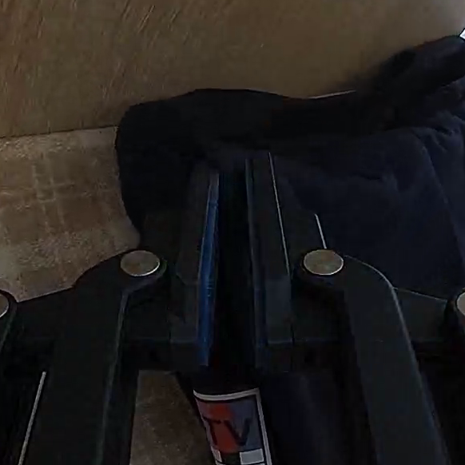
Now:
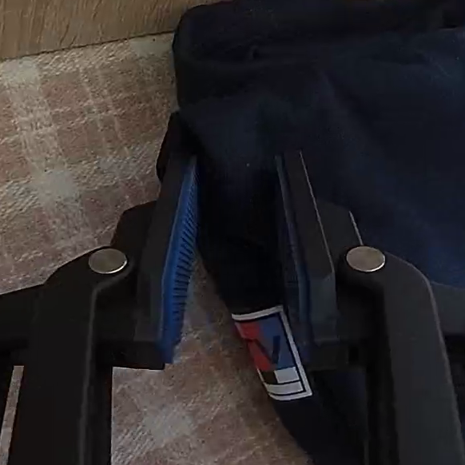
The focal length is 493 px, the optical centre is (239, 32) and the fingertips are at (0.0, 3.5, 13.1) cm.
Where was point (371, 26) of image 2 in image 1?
[315, 128]
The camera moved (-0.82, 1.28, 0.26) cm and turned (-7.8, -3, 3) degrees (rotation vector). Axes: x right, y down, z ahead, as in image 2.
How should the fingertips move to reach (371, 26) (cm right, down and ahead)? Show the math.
In image 1: (315, 128)
Lens distortion: too large to triangulate
Estimated depth: about 19.8 cm
Right of the camera = (x - centre x) * depth / focal length = (371 - 239) * 19.8 / 493 = 5.3 cm
Down from the camera = (y - centre y) * depth / focal length = (26 - 32) * 19.8 / 493 = -0.2 cm
Offset = (right, down, depth) - fingertips = (5.3, -0.2, 19.8) - (0.0, 3.5, 13.1) = (5.3, -3.7, 6.7) cm
Between the fingers? no
